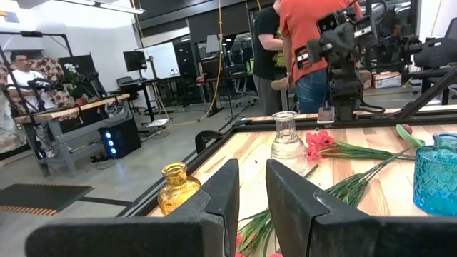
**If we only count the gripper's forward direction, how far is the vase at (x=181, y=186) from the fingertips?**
18.0 centimetres.

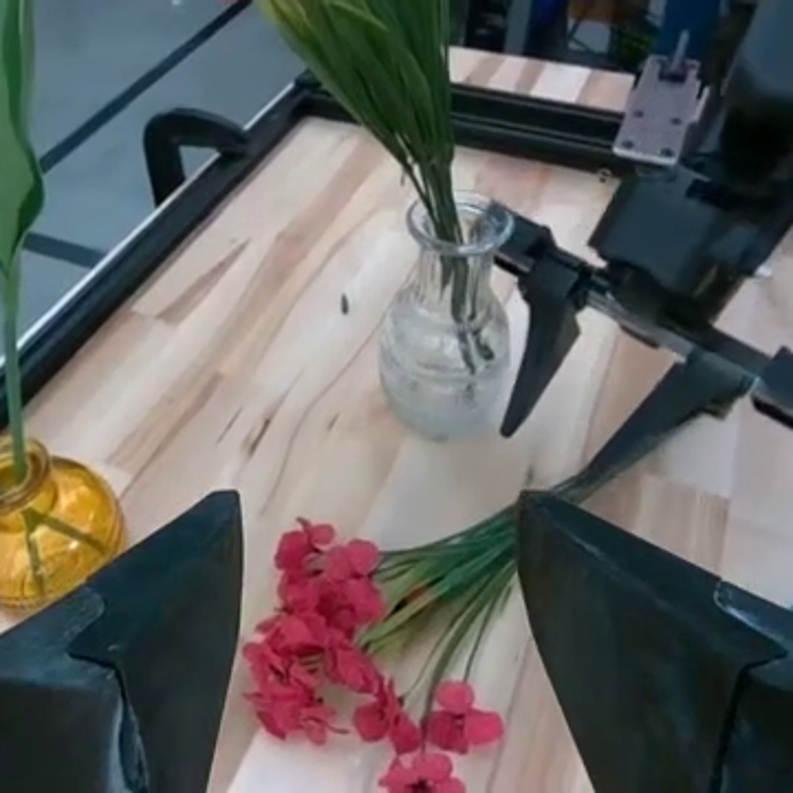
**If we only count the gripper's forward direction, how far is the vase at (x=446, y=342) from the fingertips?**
26.1 centimetres.

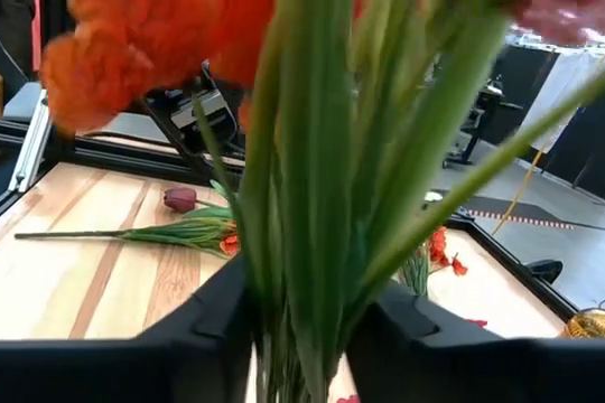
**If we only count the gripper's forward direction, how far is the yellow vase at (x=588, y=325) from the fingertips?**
17.1 centimetres.

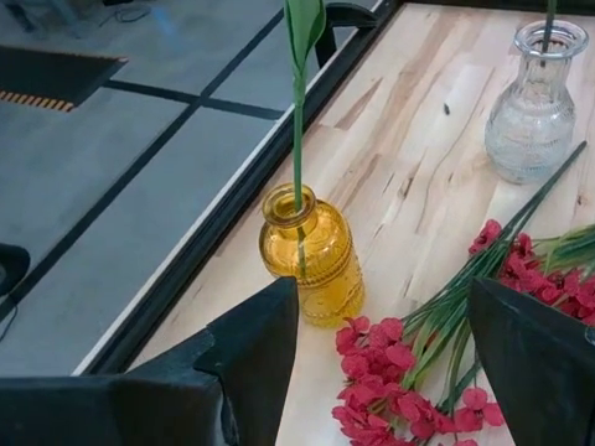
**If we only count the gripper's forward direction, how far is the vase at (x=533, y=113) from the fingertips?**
24.5 centimetres.

